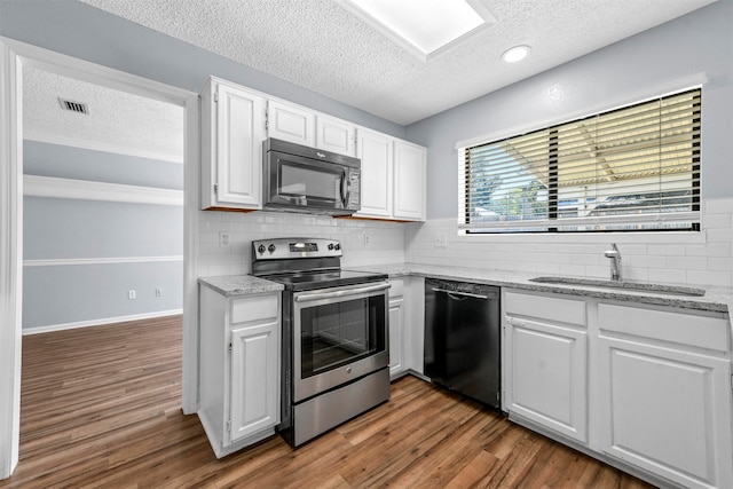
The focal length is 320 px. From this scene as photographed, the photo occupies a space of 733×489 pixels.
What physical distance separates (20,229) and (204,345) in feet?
3.86

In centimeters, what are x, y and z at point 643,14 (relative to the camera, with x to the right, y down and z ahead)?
(165, -137, 189)

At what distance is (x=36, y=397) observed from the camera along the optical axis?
7.98ft

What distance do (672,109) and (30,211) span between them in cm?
660

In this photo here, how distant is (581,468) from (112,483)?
241 cm

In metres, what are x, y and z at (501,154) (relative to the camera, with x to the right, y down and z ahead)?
(1.21, -0.81, 2.85)

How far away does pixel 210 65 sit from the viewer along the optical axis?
2299 mm

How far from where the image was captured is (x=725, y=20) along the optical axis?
1772mm

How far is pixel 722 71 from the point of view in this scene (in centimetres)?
178

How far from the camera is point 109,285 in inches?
180

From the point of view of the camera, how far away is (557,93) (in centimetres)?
243

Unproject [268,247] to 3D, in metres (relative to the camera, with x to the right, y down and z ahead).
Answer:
(-0.74, 0.03, 2.41)

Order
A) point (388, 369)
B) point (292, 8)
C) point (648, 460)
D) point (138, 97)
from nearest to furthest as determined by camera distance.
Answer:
point (648, 460), point (292, 8), point (388, 369), point (138, 97)

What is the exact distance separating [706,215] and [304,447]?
269 centimetres

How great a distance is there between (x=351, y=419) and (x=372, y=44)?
2.56 metres

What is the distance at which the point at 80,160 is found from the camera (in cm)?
443

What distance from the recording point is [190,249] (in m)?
2.18

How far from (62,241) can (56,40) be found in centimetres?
359

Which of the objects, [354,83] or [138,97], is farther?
[138,97]

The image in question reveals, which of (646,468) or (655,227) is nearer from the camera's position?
(646,468)

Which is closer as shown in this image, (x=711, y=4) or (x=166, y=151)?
(x=711, y=4)

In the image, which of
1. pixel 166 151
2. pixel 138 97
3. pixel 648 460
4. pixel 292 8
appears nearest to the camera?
pixel 648 460

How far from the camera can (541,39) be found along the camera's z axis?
6.89 ft
